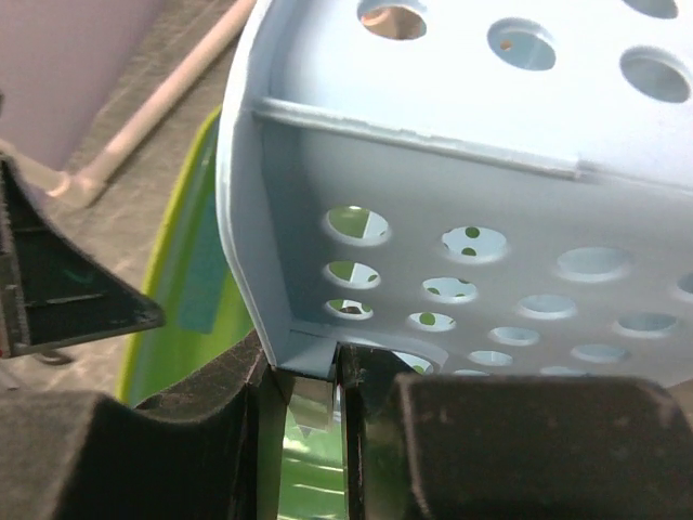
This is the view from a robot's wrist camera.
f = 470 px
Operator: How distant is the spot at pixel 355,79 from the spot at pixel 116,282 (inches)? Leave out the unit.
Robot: 9.7
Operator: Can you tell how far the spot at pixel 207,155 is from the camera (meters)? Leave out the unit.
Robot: 0.420
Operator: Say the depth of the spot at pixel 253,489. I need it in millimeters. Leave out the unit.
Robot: 79
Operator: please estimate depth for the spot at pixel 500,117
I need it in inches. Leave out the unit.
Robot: 2.6
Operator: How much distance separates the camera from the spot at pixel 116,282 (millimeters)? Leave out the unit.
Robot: 268
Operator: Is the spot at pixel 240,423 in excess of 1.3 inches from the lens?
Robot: yes
